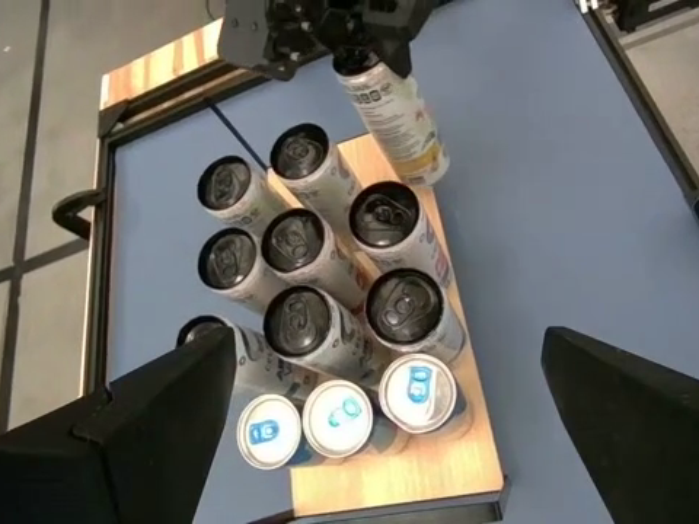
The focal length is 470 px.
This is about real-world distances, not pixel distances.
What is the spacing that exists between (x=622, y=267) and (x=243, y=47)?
40.6 centimetres

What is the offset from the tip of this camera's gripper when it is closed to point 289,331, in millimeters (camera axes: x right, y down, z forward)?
(-53, 30, 227)

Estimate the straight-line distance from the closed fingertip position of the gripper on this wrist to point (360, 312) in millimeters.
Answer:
323

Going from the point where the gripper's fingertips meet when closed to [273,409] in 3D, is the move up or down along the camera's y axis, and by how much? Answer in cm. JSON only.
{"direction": "down", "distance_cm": 8.7}

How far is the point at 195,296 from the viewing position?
2.067 feet

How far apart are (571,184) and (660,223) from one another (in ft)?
0.311

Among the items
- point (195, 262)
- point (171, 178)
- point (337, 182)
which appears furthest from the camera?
point (171, 178)

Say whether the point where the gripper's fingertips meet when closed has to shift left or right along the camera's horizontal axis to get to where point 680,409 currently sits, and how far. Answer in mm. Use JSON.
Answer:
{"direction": "right", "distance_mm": 39}

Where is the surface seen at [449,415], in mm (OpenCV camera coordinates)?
(64, 99, 301)

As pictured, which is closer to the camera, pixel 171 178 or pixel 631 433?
pixel 631 433

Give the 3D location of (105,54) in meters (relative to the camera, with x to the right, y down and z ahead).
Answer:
(-1.249, -1.061, 2.386)

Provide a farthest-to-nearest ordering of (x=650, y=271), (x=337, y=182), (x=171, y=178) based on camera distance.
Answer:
(x=171, y=178) > (x=650, y=271) > (x=337, y=182)

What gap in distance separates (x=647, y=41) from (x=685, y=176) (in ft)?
4.519

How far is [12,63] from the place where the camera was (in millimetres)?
2684

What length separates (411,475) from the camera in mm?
416

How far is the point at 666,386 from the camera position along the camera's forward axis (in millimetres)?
74

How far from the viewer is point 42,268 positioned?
1.945 meters

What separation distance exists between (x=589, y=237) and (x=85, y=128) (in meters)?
2.357

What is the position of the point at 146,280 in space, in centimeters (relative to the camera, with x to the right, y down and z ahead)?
(-29.1, 2.6, 67.0)

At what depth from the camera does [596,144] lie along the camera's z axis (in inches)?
20.64

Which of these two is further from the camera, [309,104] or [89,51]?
[89,51]

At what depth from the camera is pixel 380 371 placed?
39.9 centimetres

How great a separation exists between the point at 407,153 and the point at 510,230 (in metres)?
0.169

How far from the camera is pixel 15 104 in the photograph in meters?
2.504

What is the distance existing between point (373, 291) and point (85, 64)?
271.9 centimetres

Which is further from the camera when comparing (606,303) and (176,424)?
(606,303)

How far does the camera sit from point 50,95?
2.420 m
